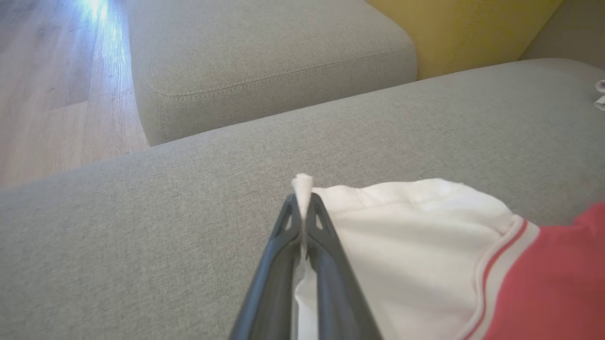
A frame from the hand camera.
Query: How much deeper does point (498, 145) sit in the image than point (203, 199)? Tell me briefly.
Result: Just about 4.3 cm.
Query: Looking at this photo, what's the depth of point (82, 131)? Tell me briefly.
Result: It's roughly 74.2 cm from the lens.
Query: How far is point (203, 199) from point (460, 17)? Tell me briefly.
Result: Approximately 57.5 cm.
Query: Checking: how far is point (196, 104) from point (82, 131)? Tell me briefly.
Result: Around 70.0 cm.
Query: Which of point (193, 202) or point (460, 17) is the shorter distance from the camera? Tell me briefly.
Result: Point (193, 202), I think.
